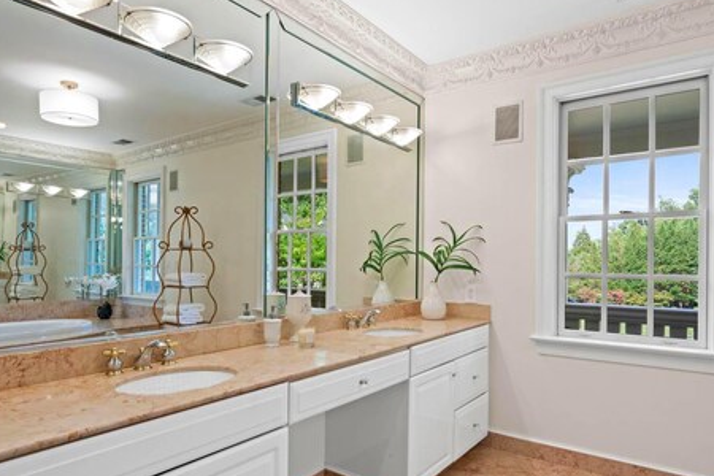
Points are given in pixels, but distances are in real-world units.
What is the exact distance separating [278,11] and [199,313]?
1.47m

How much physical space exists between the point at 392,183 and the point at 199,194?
1488 millimetres

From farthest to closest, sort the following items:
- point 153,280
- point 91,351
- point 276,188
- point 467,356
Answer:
point 467,356, point 276,188, point 153,280, point 91,351

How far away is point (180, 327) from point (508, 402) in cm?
211

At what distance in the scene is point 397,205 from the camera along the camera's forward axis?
316 cm

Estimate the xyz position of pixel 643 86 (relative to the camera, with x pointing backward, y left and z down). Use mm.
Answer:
(-2695, -1635, -857)

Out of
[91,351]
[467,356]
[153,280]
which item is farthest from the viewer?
[467,356]

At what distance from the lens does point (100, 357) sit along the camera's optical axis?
5.06 feet

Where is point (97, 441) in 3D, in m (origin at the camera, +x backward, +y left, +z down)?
(-1.03, 0.58, 0.46)

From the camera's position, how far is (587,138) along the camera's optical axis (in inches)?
115

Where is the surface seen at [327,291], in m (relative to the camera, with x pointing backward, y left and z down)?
(-2.64, 0.17, 0.31)

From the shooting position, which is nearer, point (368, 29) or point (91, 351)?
point (91, 351)

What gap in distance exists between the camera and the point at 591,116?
2.91 metres

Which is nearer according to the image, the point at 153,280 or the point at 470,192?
the point at 153,280

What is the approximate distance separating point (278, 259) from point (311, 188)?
1.59 feet

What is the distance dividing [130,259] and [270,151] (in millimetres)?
821

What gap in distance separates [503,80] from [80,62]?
240 centimetres

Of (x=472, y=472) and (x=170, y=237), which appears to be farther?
(x=472, y=472)

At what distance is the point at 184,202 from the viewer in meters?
1.91

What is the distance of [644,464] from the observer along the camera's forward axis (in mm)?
2461

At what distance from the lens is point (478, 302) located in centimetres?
306

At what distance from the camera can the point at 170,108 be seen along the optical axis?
6.20 feet

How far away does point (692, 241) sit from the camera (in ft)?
8.39
